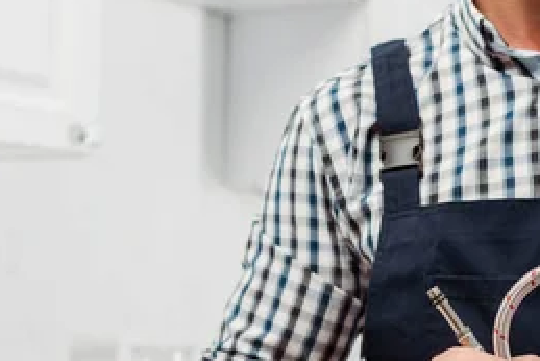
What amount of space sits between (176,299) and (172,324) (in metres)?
0.05

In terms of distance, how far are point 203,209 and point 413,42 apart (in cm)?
128

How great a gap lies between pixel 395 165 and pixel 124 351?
1.22 m

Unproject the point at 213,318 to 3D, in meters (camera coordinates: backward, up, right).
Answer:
(-2.52, -0.28, -0.11)

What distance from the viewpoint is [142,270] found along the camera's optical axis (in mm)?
2370

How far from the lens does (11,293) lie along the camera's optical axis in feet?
6.95

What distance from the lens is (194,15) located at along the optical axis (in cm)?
248

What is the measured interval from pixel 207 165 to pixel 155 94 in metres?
0.20

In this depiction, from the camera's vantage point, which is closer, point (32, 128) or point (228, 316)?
point (228, 316)

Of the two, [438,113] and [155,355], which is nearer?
[438,113]

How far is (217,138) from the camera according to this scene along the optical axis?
2.54m

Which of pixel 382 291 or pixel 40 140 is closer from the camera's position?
pixel 382 291

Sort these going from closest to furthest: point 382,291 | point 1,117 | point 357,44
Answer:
point 382,291, point 1,117, point 357,44

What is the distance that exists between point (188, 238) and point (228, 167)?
6.8 inches

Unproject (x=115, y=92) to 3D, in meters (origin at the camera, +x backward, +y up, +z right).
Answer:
(-2.32, 0.16, -0.28)

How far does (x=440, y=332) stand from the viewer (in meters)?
1.11

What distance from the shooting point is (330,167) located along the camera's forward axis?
1.23 m

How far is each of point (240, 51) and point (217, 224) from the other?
352 millimetres

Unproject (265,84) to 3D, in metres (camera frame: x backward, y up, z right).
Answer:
(-2.47, 0.19, -0.01)

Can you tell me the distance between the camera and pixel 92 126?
1.80 metres

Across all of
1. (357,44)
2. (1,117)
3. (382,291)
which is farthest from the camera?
(357,44)

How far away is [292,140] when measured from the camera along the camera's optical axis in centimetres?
126

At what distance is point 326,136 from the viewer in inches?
48.5
